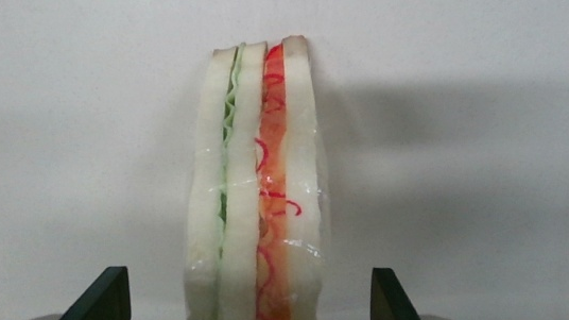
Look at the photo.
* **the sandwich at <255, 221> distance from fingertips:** 4 centimeters.
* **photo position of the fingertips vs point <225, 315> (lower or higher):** Higher.
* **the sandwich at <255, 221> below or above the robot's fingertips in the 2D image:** Above.
